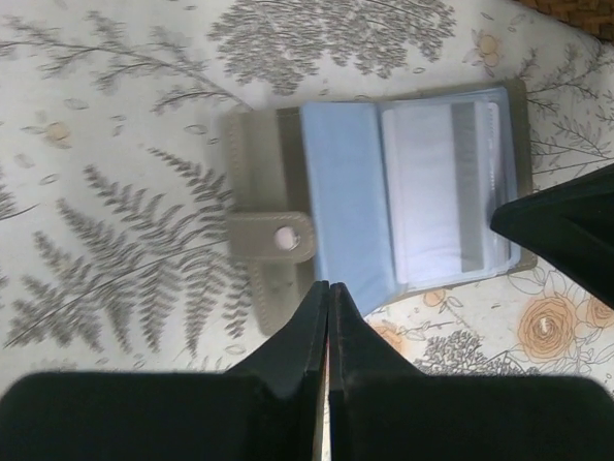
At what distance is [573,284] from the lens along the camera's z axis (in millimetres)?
251

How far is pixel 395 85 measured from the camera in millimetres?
220

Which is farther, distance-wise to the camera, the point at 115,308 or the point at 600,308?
the point at 600,308

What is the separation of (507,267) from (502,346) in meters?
0.051

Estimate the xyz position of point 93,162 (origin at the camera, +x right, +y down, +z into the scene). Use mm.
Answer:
(-95, -30, 204)

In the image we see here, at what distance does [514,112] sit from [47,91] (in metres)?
0.224

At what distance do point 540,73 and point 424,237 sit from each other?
0.111 meters

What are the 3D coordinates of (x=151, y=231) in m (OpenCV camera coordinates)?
(-0.072, 0.000, 0.212)

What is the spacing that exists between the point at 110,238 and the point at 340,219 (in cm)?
10.6

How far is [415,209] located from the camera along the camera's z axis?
22.0 cm

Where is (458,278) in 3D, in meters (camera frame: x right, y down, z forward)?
(0.079, 0.025, 0.226)

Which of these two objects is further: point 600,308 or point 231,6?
point 600,308

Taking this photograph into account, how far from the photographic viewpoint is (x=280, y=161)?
216mm

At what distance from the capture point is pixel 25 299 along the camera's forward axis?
0.208 metres

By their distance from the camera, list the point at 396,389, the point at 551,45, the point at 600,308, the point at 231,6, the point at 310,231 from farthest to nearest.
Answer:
the point at 600,308
the point at 551,45
the point at 231,6
the point at 310,231
the point at 396,389

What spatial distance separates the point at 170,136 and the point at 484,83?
6.30 inches

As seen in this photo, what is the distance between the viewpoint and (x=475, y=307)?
243mm

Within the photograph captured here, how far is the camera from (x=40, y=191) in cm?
20.3

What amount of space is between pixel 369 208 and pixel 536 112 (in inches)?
4.48

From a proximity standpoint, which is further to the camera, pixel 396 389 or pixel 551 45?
pixel 551 45

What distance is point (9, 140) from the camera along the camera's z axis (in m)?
0.198

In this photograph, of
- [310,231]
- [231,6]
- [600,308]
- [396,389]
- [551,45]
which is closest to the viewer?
[396,389]

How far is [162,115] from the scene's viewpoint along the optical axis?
206mm
